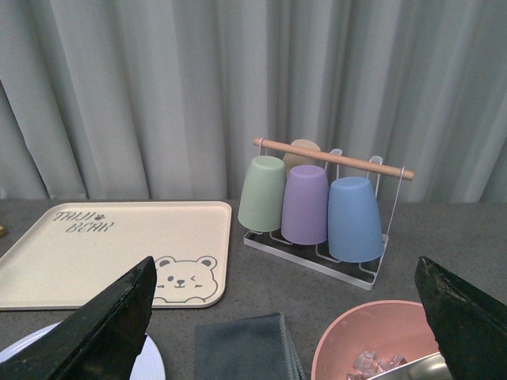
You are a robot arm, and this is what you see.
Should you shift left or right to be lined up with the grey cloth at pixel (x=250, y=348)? Left.
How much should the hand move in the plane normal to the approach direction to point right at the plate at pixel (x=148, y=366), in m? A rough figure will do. Left 0.13 m and down 0.27 m.
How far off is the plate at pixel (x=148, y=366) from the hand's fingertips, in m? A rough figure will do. Approx. 0.33 m.
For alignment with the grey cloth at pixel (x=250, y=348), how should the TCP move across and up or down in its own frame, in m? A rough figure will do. Left 0.01 m and down 0.28 m.
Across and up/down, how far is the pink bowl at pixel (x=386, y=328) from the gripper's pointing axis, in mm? Right 135 mm and down 227 mm.
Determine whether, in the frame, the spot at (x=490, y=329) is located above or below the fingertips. Below.
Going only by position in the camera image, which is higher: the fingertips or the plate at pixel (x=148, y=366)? The fingertips.
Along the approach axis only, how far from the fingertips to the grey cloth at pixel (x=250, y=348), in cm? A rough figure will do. Approx. 16 cm.
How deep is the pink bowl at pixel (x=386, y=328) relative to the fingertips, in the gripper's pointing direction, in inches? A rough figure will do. Approx. 6 in.
